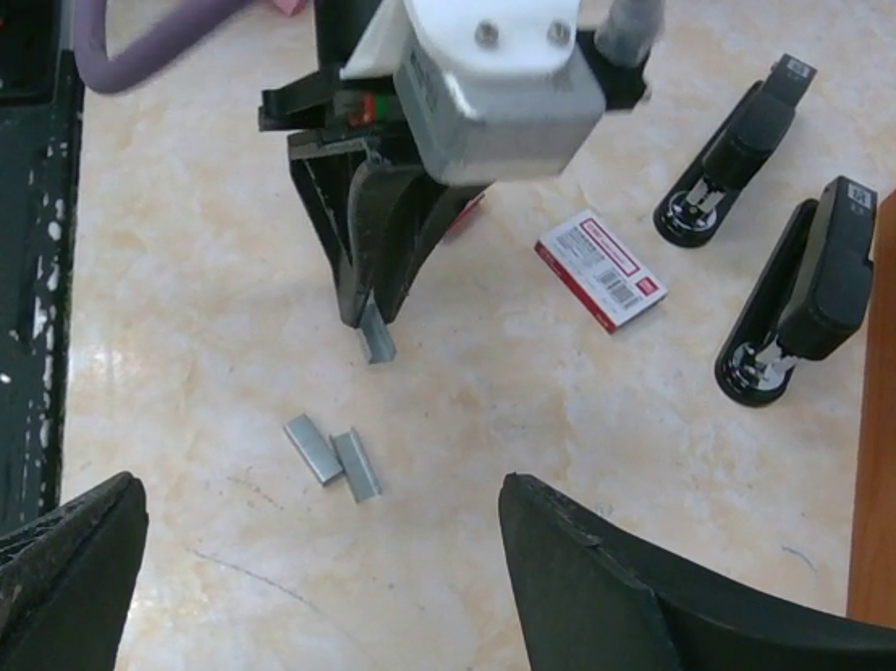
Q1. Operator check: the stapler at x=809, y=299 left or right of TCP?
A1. That's right.

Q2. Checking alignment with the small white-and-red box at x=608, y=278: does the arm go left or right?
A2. From what I can see, right.

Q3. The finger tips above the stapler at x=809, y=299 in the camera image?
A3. No.

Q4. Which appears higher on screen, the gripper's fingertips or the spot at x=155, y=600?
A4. The gripper's fingertips are higher in the image.

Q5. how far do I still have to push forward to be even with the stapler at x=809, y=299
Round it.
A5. Estimated 6 in.

